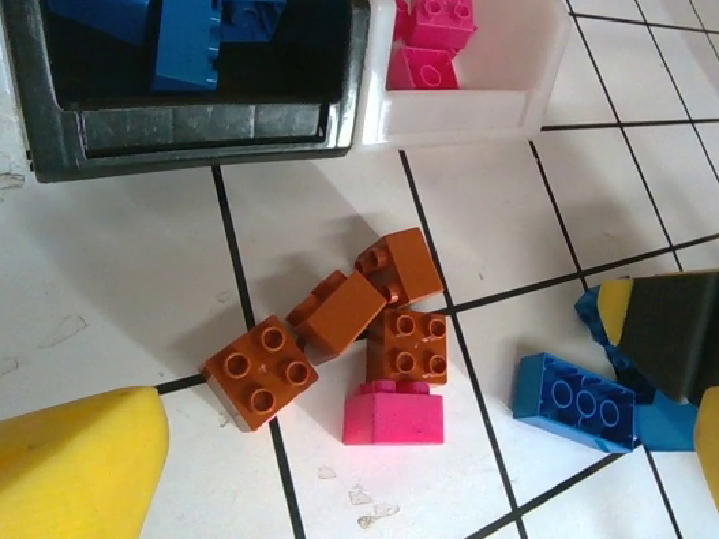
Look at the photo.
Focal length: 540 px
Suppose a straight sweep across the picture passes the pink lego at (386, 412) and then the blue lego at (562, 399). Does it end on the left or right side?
right

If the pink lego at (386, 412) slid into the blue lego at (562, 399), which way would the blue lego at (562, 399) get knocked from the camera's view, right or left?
right

